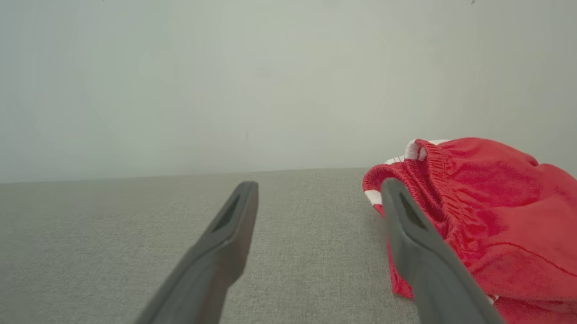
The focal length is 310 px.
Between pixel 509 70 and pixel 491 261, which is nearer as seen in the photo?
pixel 491 261

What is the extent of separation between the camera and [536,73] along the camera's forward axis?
476 millimetres

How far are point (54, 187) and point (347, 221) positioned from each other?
1.420 ft

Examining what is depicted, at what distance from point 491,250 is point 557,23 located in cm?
49.7

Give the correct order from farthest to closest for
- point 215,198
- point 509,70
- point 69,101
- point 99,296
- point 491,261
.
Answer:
point 69,101, point 509,70, point 215,198, point 99,296, point 491,261

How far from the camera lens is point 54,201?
0.433 metres

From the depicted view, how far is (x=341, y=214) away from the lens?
32.3cm

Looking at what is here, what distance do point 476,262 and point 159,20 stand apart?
570 mm

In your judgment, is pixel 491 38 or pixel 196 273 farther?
pixel 491 38

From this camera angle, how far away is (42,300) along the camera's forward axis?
0.263m

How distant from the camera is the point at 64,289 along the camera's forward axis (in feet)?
0.891

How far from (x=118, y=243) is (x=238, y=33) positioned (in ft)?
1.206

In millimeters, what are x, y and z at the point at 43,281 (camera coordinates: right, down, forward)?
(-213, 104, 284)

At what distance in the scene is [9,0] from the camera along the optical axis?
564mm

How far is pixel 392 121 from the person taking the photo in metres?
0.546

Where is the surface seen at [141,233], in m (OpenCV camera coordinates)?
(-0.150, 0.074, 0.334)

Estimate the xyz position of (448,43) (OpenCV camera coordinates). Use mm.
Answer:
(260, -195, 485)

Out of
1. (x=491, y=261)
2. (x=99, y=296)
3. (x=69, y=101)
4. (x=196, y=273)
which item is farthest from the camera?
(x=69, y=101)

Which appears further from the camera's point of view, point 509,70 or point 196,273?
point 509,70

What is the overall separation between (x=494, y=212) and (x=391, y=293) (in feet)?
0.315

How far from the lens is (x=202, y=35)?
541 mm

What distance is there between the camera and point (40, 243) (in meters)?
0.338

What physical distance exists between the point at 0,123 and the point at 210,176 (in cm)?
50.1
